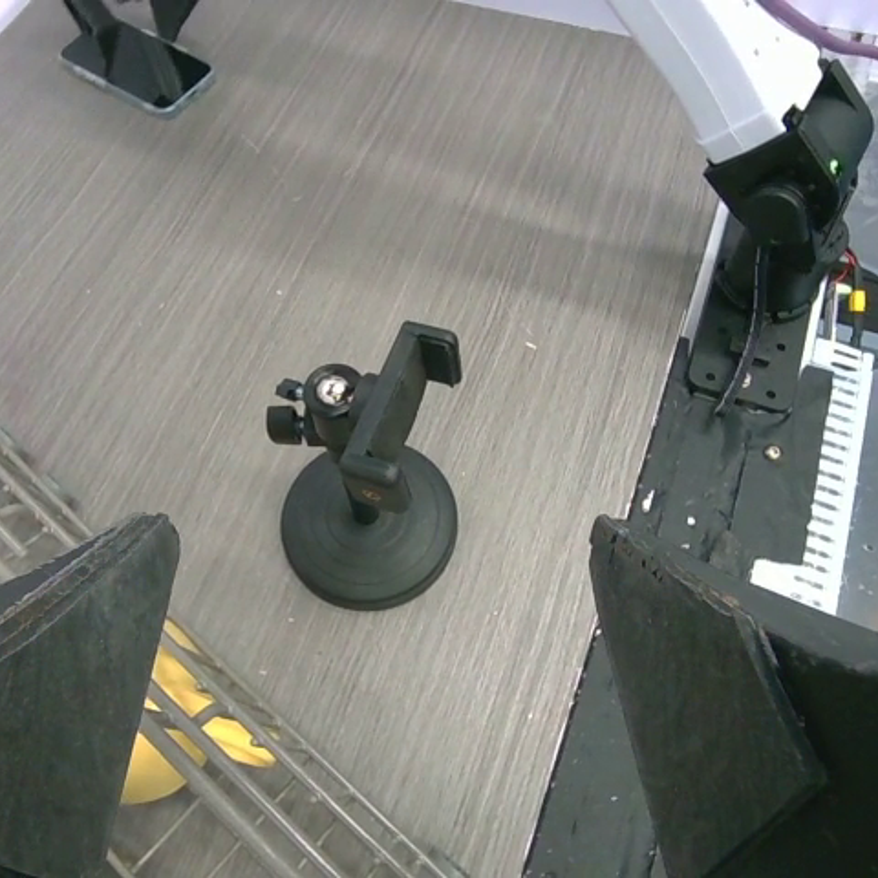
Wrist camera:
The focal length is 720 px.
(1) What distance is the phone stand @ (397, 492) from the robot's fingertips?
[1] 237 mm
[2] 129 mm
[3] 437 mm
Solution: [2]
